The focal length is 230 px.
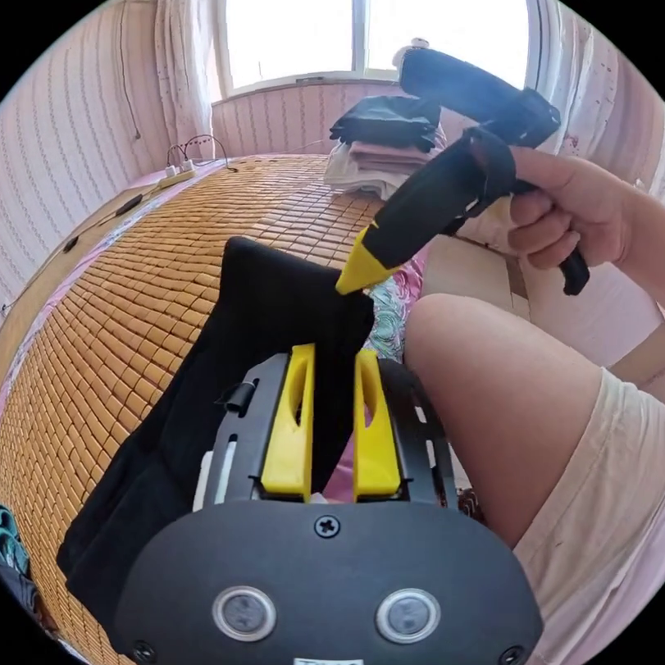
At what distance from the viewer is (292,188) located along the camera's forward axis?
517mm

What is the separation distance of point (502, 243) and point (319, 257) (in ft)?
4.39

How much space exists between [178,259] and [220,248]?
92mm

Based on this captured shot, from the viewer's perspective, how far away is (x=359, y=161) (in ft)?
1.32

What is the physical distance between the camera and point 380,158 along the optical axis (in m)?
0.39

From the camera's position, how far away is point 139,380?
0.729 feet

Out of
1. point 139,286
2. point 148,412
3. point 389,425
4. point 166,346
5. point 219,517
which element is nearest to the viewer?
point 219,517

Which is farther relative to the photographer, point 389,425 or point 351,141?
point 351,141

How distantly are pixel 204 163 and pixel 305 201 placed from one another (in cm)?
87.3

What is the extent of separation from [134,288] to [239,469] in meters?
0.45

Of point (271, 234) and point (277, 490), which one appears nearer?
point (277, 490)

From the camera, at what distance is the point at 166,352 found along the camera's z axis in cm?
24.4

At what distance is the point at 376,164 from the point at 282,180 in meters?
0.29

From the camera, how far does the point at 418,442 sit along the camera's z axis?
0.231 feet

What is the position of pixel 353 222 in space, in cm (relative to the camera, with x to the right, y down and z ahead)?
(3.8, -19.9, 39.3)

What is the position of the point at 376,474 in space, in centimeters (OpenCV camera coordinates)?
(1.3, 4.3, 6.1)

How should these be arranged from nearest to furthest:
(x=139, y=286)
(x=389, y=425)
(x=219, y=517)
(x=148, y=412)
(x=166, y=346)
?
(x=219, y=517) → (x=389, y=425) → (x=148, y=412) → (x=166, y=346) → (x=139, y=286)

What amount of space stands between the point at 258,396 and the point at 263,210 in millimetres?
477

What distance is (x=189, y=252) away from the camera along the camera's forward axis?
0.38 m

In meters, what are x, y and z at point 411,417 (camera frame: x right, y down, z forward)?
(0.029, 0.032, 0.079)

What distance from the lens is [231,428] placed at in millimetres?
74

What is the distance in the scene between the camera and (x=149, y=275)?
0.35 meters

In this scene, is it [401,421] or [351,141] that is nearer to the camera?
[401,421]
